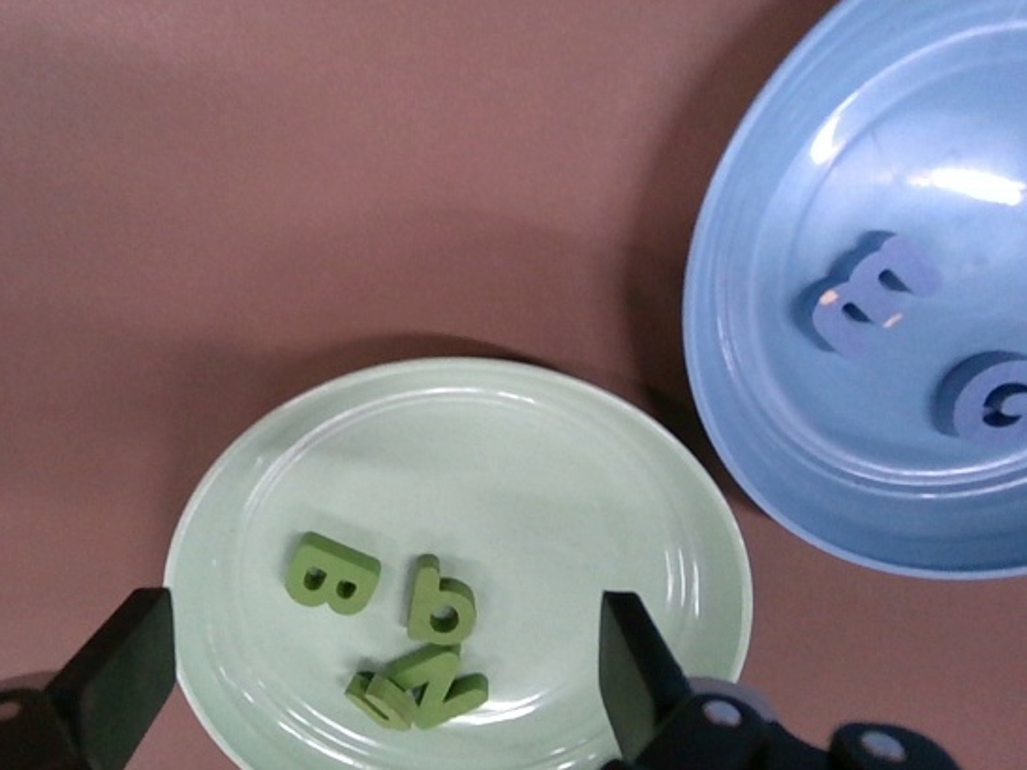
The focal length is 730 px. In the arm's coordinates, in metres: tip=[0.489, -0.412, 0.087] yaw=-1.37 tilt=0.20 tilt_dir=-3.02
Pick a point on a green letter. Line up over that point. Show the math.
Green letter: pixel (333, 573)
Where the gripper would land: (405, 462)
Error right in the image ≈ -0.026 m
Error up in the image ≈ -0.040 m
Image right, in the arm's axes = (cos(yaw), sin(yaw)) = (cos(-1.37), sin(-1.37)) = (0.199, -0.980)
Image up, in the arm's axes = (-sin(yaw), cos(yaw)) = (0.980, 0.199)
Move = error right × image right + error up × image up = -0.026 × (0.199, -0.980) + (-0.040) × (0.980, 0.199) = (-0.044, 0.018) m
Target = tip + move = (0.489, -0.412) + (-0.044, 0.018) = (0.445, -0.394) m
Length of the move = √((-0.044)² + 0.018²) = 0.048 m
Lined up to begin with (within 0.02 m)? 0.048 ≥ 0.02, so no
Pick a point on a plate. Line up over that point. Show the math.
Plate: pixel (549, 498)
Where the gripper would land: (405, 462)
Error right in the image ≈ 0.049 m
Error up in the image ≈ -0.015 m
Image right, in the arm's axes = (cos(yaw), sin(yaw)) = (cos(-1.37), sin(-1.37)) = (0.199, -0.980)
Image up, in the arm's axes = (-sin(yaw), cos(yaw)) = (0.980, 0.199)
Move = error right × image right + error up × image up = 0.049 × (0.199, -0.980) + (-0.015) × (0.980, 0.199) = (-0.005, -0.051) m
Target = tip + move = (0.489, -0.412) + (-0.005, -0.051) = (0.484, -0.463) m
Length of the move = √((-0.005)² + (-0.051)²) = 0.051 m
Lined up to begin with (within 0.02 m)? 0.051 ≥ 0.02, so no
